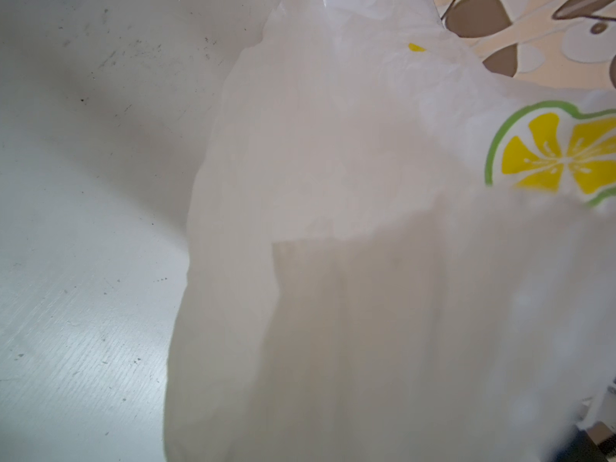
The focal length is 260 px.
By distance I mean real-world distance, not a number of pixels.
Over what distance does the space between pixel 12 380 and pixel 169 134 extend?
0.188 m

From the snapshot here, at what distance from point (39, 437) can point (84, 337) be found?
6.5cm

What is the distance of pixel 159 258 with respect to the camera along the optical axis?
21.3 cm

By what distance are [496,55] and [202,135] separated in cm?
55.8

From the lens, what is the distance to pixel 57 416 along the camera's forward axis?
182 mm

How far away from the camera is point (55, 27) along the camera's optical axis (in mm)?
170

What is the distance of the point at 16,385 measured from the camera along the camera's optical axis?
169 millimetres

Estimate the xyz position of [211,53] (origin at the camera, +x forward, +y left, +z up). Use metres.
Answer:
(0.227, 0.085, 0.146)

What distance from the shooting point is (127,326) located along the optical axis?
8.01 inches

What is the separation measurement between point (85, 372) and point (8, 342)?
0.048 m

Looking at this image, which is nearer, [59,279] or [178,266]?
[59,279]

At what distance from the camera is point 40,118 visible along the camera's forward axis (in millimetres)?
168

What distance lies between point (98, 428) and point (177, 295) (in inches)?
4.10

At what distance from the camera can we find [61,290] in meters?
0.179

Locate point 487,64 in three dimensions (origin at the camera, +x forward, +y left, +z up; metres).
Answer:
(0.494, -0.347, 0.300)

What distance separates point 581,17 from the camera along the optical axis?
0.388 meters

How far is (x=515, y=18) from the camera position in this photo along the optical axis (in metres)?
0.424

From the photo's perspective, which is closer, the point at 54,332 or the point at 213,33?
the point at 54,332

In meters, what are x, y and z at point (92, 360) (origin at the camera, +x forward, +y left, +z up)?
(0.192, 0.160, -0.091)

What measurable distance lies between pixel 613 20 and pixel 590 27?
2.3cm
